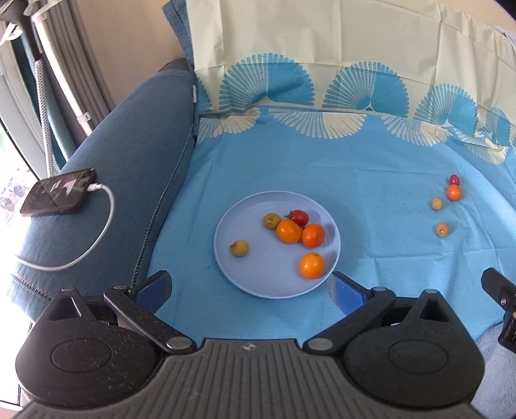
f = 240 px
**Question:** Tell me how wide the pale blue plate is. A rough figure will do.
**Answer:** Somewhere near 199 mm.

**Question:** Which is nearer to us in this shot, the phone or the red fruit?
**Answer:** The phone, I think.

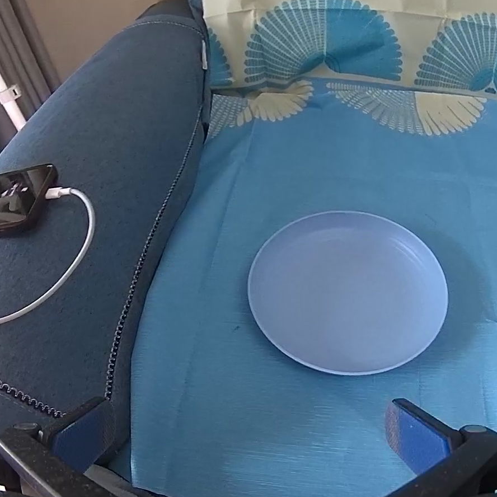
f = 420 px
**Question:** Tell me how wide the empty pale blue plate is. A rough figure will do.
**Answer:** Somewhere near 200 mm.

